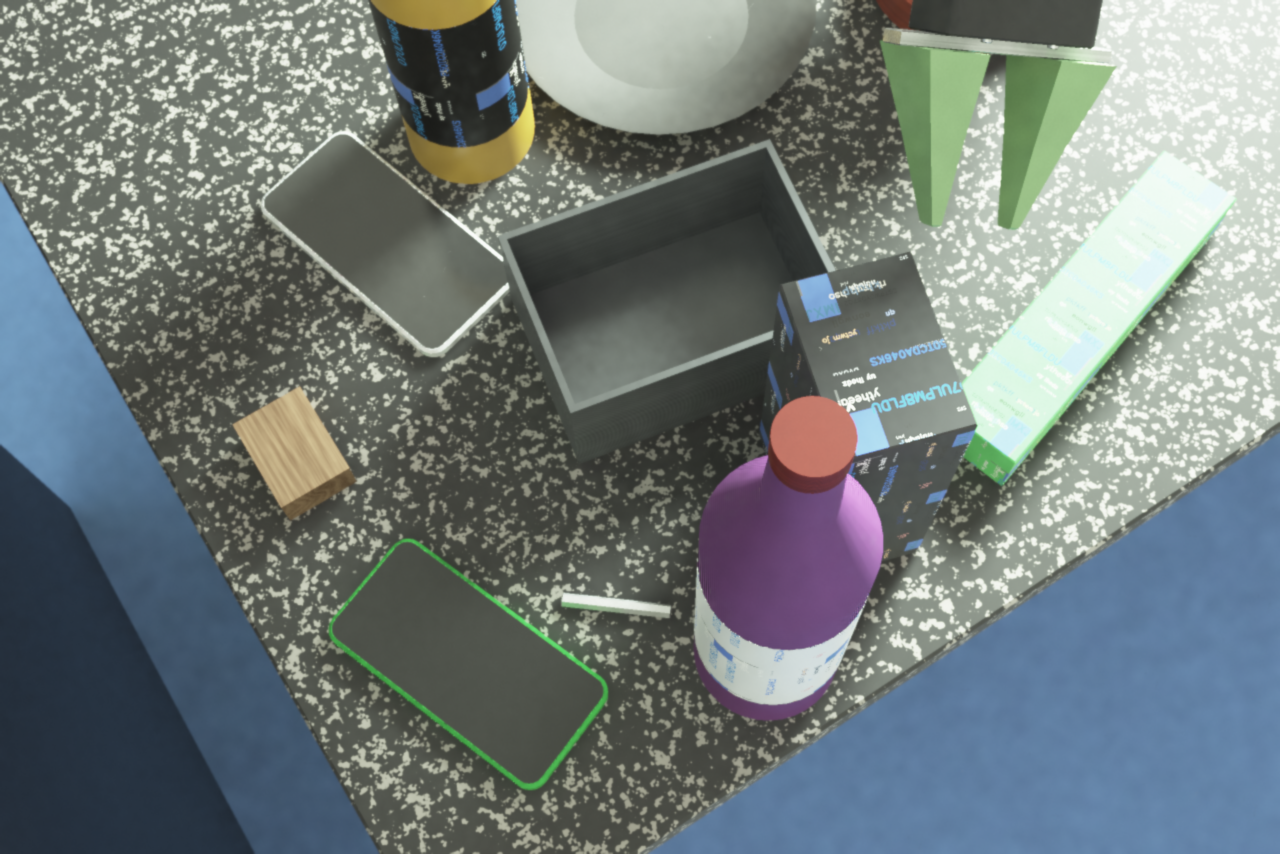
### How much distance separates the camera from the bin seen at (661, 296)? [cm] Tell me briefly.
Looks like 88.9 centimetres.

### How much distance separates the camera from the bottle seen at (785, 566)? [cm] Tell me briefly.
Looks like 60.2 centimetres.

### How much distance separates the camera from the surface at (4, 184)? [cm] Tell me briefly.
Looks like 93.0 centimetres.

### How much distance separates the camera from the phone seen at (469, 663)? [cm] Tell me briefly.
Looks like 80.6 centimetres.

